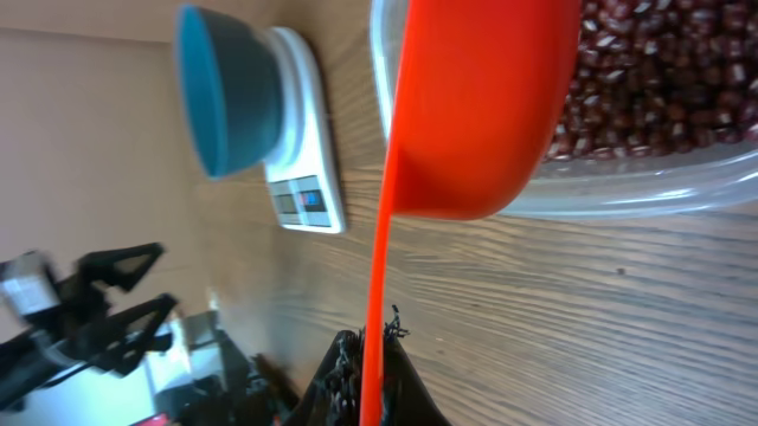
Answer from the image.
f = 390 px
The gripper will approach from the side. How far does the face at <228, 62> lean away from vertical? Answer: 13°
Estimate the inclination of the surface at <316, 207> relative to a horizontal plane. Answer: 7°
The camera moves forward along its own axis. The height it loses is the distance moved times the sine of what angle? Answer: 34°
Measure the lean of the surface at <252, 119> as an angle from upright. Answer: 15°
